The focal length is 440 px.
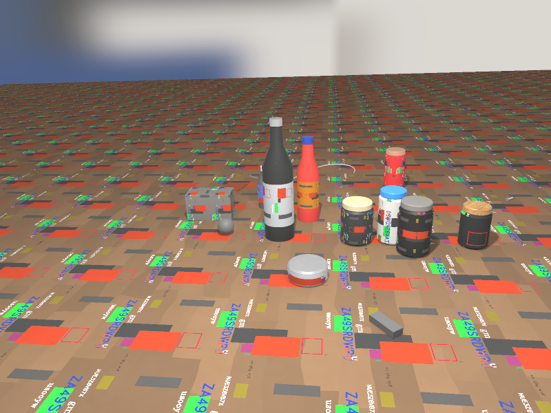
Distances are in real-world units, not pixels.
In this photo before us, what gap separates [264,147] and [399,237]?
1.133 meters

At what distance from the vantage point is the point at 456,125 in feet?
7.639

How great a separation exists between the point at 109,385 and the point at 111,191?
96.9cm

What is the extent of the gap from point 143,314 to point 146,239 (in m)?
0.346

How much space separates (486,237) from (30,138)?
2.352 meters

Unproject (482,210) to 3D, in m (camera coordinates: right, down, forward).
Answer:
(0.463, 0.010, 0.975)

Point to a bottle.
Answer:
(277, 187)

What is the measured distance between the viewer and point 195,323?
0.788 meters

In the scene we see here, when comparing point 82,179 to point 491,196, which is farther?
point 82,179

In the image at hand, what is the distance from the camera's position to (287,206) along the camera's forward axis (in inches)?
41.79

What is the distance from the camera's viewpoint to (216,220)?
1.229 metres

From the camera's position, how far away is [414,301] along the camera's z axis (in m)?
0.830

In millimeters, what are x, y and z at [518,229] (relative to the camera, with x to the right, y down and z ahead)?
(618, 59, 1107)

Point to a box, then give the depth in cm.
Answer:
[210, 204], 121.2 cm

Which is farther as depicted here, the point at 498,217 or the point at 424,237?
the point at 498,217

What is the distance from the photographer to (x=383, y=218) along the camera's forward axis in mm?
1031

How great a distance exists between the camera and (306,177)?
114.8cm

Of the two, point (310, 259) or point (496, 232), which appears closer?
point (310, 259)

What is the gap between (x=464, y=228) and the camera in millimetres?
1008

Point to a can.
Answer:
(308,270)

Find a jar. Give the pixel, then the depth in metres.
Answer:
(394, 166), 1.353 metres
